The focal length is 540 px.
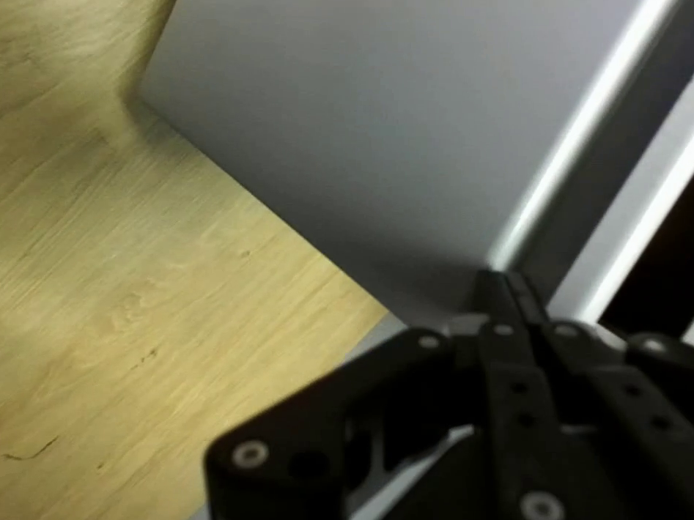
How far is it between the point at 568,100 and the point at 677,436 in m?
0.101

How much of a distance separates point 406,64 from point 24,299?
38.6cm

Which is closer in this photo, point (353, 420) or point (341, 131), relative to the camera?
point (353, 420)

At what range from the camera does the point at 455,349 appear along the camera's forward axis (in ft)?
0.405

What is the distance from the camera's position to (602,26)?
0.469 ft

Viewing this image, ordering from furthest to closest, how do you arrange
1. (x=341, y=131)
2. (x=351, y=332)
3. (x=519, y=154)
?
(x=351, y=332)
(x=341, y=131)
(x=519, y=154)

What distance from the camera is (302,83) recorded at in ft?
0.723

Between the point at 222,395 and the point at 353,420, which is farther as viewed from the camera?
the point at 222,395

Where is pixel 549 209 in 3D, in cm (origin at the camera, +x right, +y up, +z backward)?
(6.2, 1.6, -15.9)

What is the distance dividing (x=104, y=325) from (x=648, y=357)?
48.2 centimetres

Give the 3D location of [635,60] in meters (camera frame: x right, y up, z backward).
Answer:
(0.080, 0.056, -0.144)

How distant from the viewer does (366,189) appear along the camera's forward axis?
0.642 ft

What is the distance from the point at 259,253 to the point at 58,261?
18.6cm

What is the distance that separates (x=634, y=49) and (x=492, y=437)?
118 millimetres

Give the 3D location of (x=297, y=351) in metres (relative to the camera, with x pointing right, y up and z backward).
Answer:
(-0.062, -0.118, -0.702)

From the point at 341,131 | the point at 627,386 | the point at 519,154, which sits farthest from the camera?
the point at 341,131

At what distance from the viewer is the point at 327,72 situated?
209 mm

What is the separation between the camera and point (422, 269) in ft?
0.591

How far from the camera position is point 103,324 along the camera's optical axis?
1.641 ft

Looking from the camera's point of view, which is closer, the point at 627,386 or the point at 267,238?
the point at 627,386

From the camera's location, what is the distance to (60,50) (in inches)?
14.38

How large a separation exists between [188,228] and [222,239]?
0.038 meters

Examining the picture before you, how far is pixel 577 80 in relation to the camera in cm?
14.7
